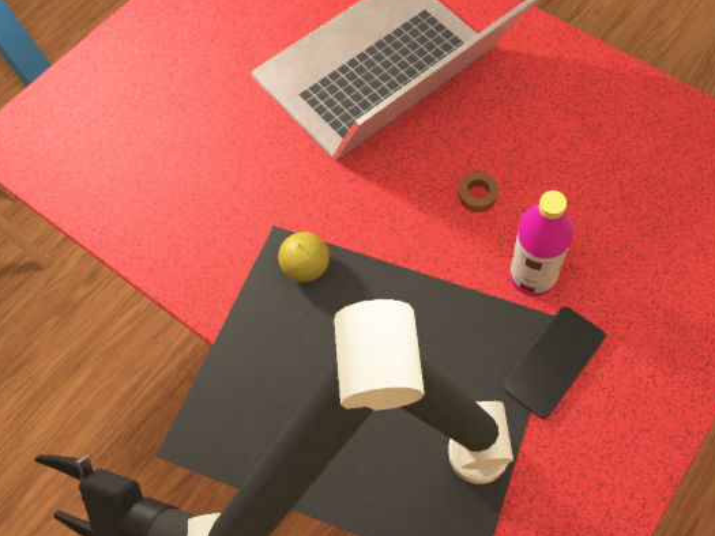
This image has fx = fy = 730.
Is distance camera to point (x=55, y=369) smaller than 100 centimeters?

no

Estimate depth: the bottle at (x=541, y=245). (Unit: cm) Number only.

85.0

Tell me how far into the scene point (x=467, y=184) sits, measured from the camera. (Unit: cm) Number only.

104.5

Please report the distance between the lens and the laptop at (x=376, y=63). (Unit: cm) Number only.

116.3

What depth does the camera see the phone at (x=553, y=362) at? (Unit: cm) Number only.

93.2

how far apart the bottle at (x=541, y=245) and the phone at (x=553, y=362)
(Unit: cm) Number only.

17.5

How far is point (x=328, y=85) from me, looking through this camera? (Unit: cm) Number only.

115.4

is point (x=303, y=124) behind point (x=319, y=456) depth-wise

yes

